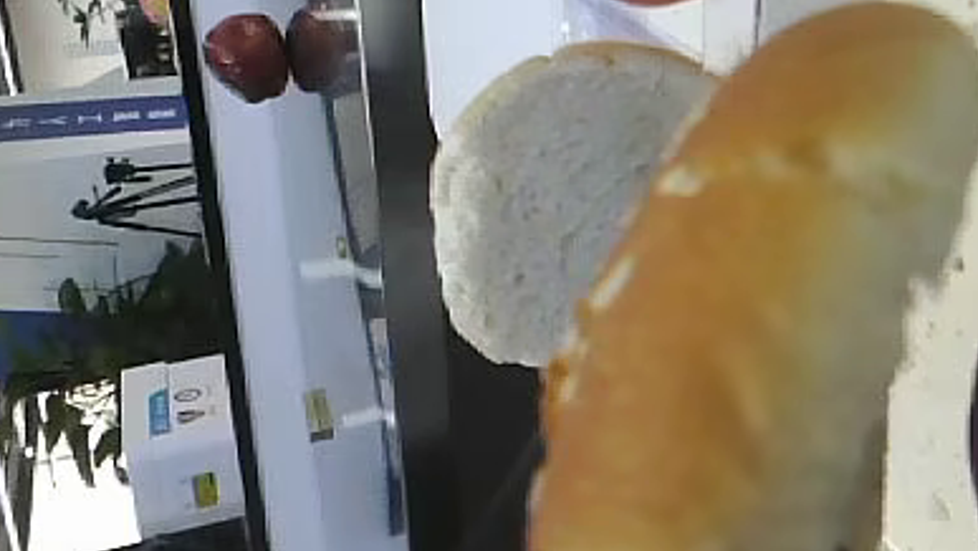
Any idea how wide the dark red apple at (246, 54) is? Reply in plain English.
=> 6.5 centimeters
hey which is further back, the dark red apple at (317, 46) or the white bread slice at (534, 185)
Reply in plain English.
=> The dark red apple is more distant.
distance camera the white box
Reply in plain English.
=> Approximately 177.9 centimeters.
